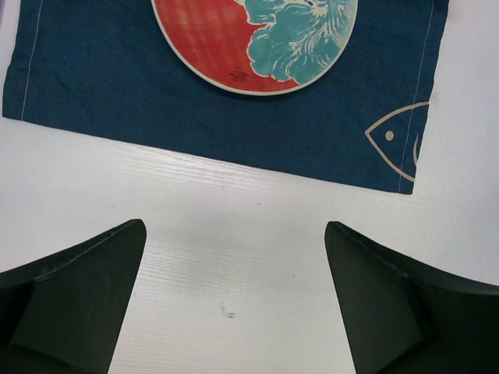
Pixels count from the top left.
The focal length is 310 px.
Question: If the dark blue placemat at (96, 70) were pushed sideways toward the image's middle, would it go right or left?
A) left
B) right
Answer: B

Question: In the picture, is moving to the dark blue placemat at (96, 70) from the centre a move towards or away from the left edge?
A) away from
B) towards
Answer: B

